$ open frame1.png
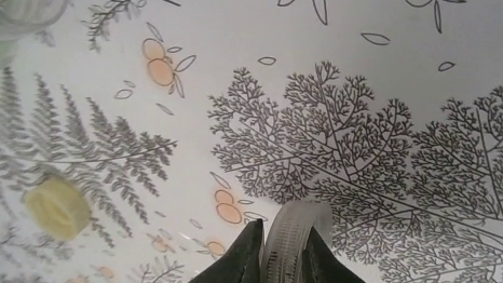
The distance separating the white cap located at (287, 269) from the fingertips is 27 millimeters.
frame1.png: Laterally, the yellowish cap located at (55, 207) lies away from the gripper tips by 107 millimeters left.
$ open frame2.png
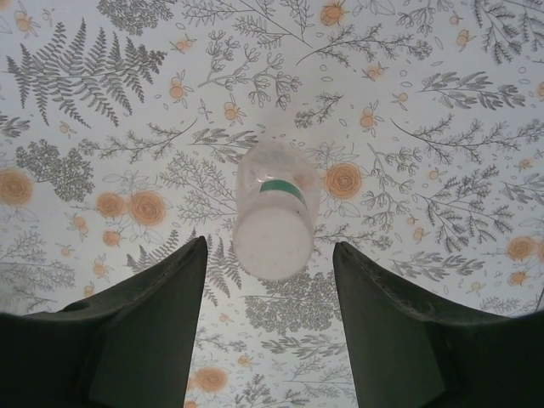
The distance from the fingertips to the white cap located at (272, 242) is 8 millimeters.
